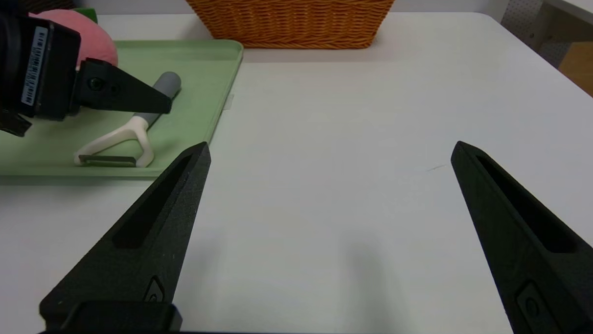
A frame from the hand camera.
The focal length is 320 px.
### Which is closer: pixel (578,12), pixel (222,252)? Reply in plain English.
Of the two, pixel (578,12) and pixel (222,252), the one nearest the camera is pixel (222,252).

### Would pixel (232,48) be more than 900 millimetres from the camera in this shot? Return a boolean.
False

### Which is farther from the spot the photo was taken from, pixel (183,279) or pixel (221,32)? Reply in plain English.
Of pixel (183,279) and pixel (221,32), the one sitting further away is pixel (221,32).

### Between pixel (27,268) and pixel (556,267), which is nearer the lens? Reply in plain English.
In this photo, of pixel (556,267) and pixel (27,268), the one closer to the camera is pixel (556,267).

